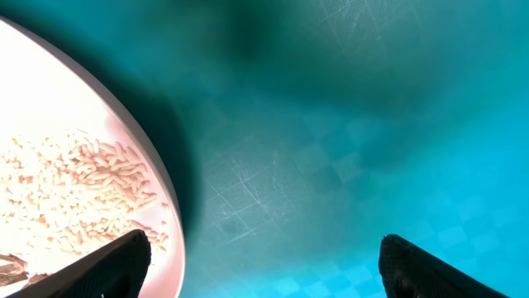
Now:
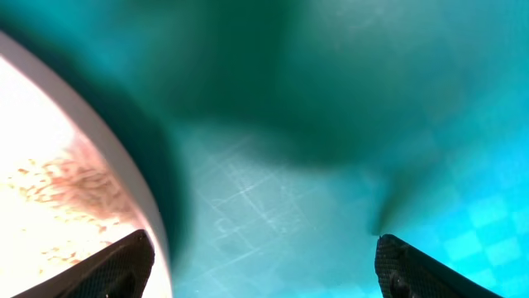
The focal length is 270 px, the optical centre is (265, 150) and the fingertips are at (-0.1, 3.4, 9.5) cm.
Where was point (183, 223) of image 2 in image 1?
[194, 206]
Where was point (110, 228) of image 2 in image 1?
[136, 209]
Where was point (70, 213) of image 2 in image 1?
[108, 195]
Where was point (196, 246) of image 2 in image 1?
[203, 226]
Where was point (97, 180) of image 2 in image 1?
[130, 168]
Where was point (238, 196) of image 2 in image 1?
[238, 185]
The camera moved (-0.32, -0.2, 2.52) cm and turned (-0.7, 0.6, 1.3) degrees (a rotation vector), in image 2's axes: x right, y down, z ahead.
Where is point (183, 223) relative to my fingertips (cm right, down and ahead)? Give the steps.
Match in image 1: (194, 206)
Lens distortion: small
With the camera's turn undone = (194, 206) rotated by (0.7, -0.6, -1.3) degrees = (192, 204)
Shift in y = 204 - 223 = -19 px
Pixels from centre = 204 - 150 = 54 px
Depth = (focal length * move down - pixels from centre * move ahead) / shift = (270 * (-0.2) - 54 * 2.52) / (-19) = (-54 - 136.08) / (-19) = -190.08 / (-19) = 10.0 cm
Right of the camera = (x - centre x) * depth / focal length = (183 - 265) * 10.0 / 270 = -3.0 cm
Down from the camera = (y - centre y) * depth / focal length = (223 - 150) * 10.0 / 270 = 2.7 cm
From the fingertips = (right, down, depth) - fingertips = (-3.0, 2.7, 10.0) - (-0.1, 3.4, 9.5) = (-2.9, -0.7, 0.5) cm
Between the fingers? maybe
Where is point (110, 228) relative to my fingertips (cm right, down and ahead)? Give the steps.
Match in image 1: (136, 209)
Lens distortion: small
With the camera's turn undone = (136, 209) rotated by (0.7, -0.6, -1.3) degrees = (134, 209)
Shift in x = 134 - 110 = 24 px
Pixels from centre = 134 - 265 = -131 px
Depth = (focal length * move right - pixels from centre * move ahead) / shift = (270 * (-0.32) - (-131) * 2.52) / 24 = (-86.4 - (-330.12)) / 24 = 243.72 / 24 = 10.2 cm
Right of the camera ~ -6.0 cm
Down from the camera ~ 3.0 cm
From the fingertips = (right, down, depth) - fingertips = (-6.0, 3.0, 10.2) - (-0.1, 3.4, 9.5) = (-5.9, -0.4, 0.7) cm
Between the fingers? no
